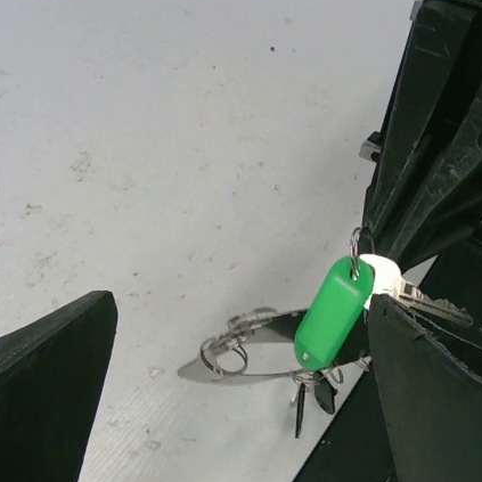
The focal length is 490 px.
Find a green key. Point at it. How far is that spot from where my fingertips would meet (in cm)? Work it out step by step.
Where the fingertips would meet: pixel (240, 301), depth ≈ 14.9 cm
Green key: pixel (335, 310), depth ≈ 19.2 cm
Ahead = object depth - fingertip depth = 19.2 - 14.9 = 4.3 cm
Right of the fingertips ≈ 3.6 cm
Down from the fingertips ≈ 0.8 cm
Total distance = √(ahead² + right² + down²) = √(4.3² + 3.6² + 0.8²) = 5.7 cm
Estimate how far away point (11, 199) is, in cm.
49.3
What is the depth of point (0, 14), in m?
0.607
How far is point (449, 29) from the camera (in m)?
0.197
